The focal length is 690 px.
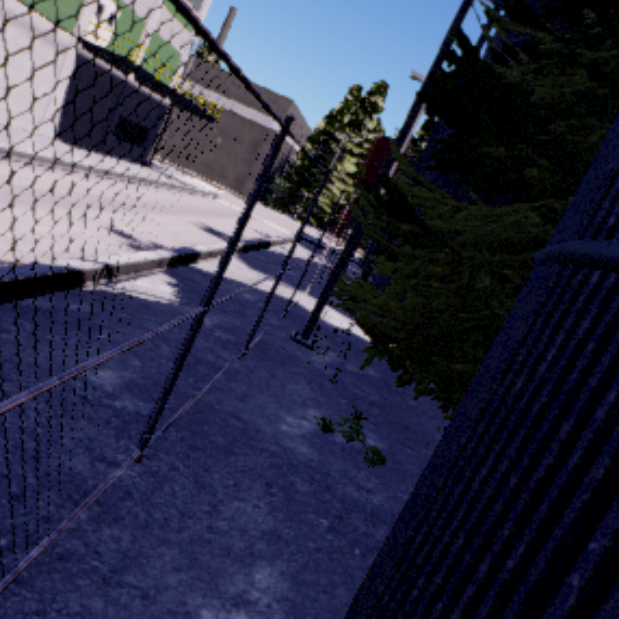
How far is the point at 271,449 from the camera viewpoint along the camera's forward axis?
25.3 ft

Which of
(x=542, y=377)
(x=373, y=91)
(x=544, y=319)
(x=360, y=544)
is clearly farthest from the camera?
(x=373, y=91)

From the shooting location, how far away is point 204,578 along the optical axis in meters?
4.74

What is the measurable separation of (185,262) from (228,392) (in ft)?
30.5

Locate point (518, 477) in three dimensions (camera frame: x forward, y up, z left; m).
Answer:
(2.76, -0.64, -0.78)

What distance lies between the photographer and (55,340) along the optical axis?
27.2ft

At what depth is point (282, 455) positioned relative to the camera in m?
7.67

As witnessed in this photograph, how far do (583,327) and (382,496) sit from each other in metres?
5.46

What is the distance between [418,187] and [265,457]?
8.78 meters

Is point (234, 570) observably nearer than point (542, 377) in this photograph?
No

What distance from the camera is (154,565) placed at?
181 inches

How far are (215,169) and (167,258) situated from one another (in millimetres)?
59777

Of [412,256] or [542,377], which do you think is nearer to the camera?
[542,377]

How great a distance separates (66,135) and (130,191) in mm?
10949

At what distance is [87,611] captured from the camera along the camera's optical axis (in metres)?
3.86

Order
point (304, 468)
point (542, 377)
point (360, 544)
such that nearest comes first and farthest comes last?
point (542, 377), point (360, 544), point (304, 468)

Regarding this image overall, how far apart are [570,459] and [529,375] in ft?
2.76

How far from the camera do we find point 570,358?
9.35 feet

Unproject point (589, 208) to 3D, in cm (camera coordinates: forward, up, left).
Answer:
(363, 49, -136)

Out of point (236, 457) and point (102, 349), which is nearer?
point (236, 457)

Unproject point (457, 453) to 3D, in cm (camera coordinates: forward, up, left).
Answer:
(369, -75, -74)

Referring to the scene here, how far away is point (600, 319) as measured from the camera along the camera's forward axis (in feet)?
9.02

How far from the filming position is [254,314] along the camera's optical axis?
1501cm
